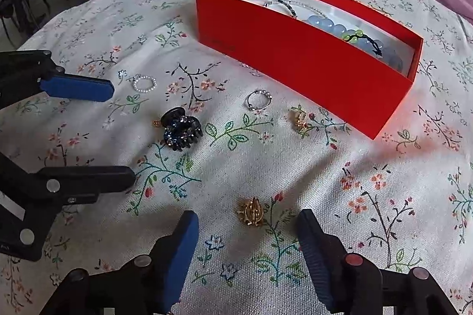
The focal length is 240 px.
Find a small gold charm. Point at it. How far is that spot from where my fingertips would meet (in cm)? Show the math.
Where the fingertips would meet: at (250, 220), depth ≈ 12.9 cm
Small gold charm: at (250, 213), depth ≈ 12.4 cm
Ahead = object depth - fingertip depth = 12.4 - 12.9 = -0.5 cm
Right of the fingertips ≈ 0.0 cm
Down from the fingertips ≈ -0.5 cm
Straight-line distance = sqrt(ahead^2 + right^2 + down^2) = sqrt((-0.5)^2 + 0.0^2 + (-0.5)^2) = 0.7 cm
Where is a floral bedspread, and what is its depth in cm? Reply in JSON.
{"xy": [450, 194], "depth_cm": 12.2}
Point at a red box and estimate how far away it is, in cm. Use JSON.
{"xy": [312, 61], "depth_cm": 14.4}
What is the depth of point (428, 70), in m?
0.198
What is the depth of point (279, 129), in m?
0.151
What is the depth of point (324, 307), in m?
0.091
